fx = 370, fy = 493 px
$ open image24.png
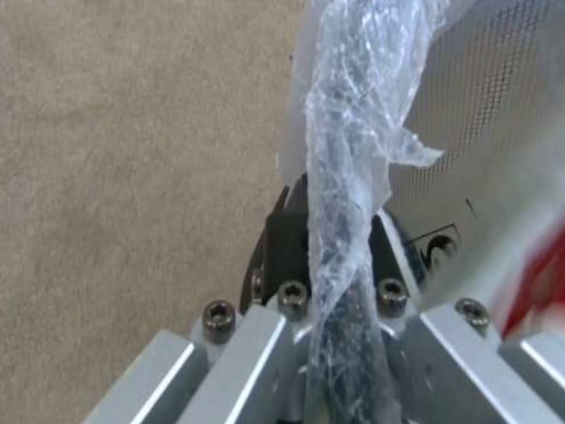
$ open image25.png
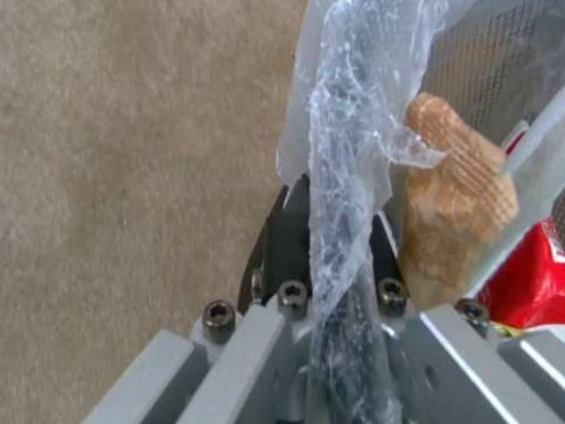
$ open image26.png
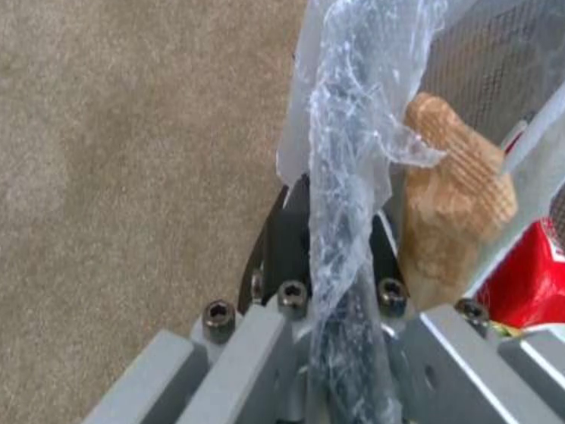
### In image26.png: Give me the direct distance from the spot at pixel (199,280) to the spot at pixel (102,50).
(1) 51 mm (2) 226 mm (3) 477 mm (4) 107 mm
2

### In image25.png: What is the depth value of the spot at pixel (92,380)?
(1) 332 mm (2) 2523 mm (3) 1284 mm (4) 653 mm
1

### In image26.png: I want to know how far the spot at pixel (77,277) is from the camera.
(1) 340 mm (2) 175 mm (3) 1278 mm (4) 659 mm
1

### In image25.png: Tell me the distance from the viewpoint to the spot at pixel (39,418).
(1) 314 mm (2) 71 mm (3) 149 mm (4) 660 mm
1

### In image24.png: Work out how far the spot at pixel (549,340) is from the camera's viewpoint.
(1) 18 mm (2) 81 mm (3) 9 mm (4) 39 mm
2

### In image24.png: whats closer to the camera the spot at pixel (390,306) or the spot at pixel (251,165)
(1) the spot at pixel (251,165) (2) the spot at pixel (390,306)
2

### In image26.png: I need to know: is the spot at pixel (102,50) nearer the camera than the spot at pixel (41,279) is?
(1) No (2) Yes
1

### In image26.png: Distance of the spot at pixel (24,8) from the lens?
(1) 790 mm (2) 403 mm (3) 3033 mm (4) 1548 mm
2

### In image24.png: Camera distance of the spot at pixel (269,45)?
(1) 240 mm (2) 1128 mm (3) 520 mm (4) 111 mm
3

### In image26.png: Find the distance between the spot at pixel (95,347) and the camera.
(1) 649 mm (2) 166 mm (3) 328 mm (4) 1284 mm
3

